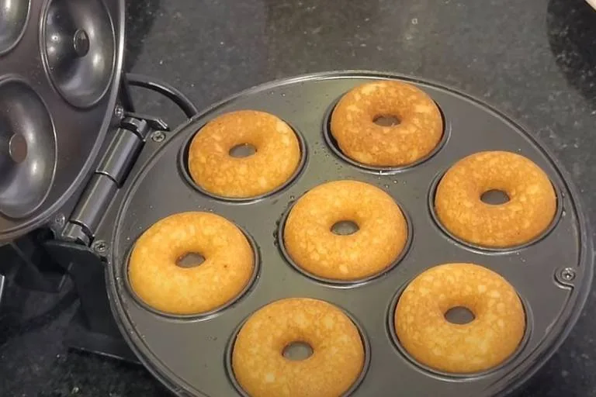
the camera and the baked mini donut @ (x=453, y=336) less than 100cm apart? Yes
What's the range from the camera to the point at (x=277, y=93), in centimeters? ~56.1cm
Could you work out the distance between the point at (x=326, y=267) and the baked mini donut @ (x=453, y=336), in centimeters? ~6.4cm
